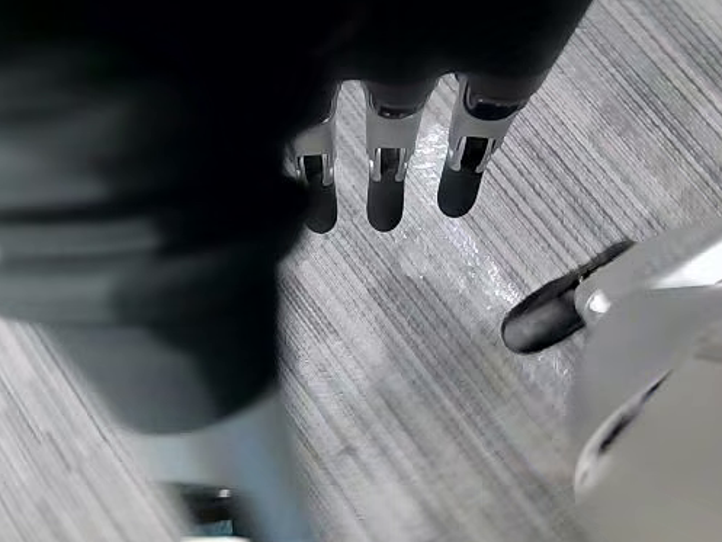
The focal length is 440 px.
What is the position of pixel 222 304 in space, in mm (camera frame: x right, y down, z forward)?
(-33, 8, 106)

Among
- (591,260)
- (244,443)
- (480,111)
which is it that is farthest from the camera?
(591,260)

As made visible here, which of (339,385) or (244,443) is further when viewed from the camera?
(339,385)

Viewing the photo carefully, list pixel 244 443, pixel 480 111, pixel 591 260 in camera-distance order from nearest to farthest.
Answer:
pixel 480 111
pixel 244 443
pixel 591 260

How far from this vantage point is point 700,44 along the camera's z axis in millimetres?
598

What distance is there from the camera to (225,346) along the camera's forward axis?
0.116 metres

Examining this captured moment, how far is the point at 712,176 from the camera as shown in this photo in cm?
57.6

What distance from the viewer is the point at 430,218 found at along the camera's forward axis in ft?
2.013

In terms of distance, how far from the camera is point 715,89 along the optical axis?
58.8cm

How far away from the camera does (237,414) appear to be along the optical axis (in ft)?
0.452

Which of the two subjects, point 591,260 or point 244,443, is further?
point 591,260

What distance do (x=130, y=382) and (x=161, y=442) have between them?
0.104 feet

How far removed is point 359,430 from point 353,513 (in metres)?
0.116

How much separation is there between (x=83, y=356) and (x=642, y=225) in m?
0.644

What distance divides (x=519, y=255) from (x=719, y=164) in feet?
0.903

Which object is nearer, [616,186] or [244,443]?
[244,443]

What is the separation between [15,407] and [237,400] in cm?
79.8

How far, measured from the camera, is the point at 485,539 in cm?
57.5

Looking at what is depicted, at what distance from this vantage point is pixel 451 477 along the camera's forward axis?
0.585 metres

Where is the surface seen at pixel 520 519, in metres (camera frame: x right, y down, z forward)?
(0.213, 0.332, 0.572)

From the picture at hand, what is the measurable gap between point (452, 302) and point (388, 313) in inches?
3.49

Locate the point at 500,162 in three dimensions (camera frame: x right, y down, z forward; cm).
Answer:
(18.9, -14.7, 60.5)

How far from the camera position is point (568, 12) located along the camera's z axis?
64mm
